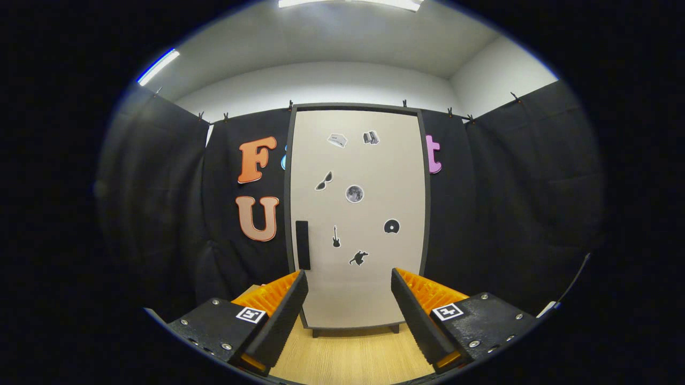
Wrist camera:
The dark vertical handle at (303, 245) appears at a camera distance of 341 millimetres.
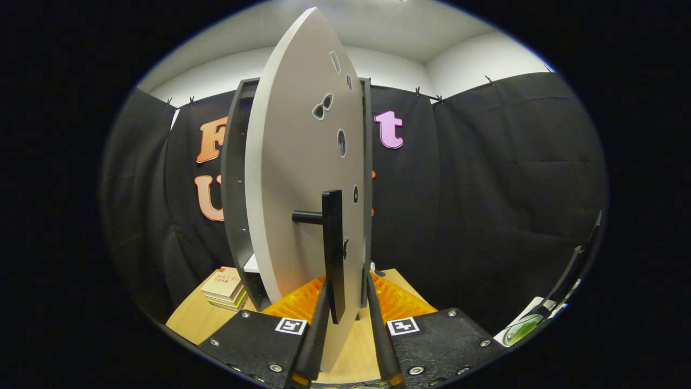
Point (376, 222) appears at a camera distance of 280 millimetres.
